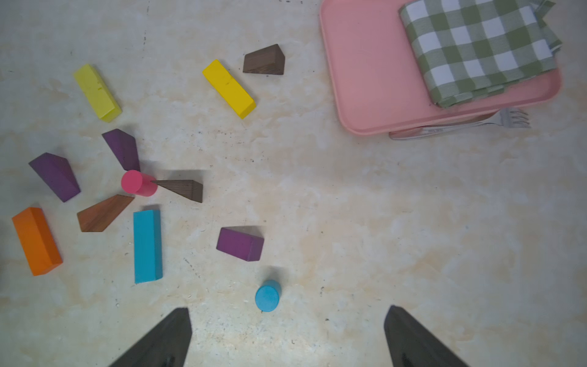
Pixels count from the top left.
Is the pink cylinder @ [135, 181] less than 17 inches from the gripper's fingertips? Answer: yep
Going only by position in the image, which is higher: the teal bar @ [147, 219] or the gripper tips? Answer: the teal bar @ [147, 219]
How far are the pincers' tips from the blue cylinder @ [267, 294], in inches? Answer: 6.5 inches
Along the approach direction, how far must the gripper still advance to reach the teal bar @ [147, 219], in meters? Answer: 0.175 meters
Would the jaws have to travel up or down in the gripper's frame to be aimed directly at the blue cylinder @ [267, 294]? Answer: down
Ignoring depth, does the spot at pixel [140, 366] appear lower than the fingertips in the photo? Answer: yep
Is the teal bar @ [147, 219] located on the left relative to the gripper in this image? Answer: yep
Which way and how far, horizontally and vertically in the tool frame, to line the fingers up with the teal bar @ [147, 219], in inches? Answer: 7.8 inches to the left, 2.6 inches down
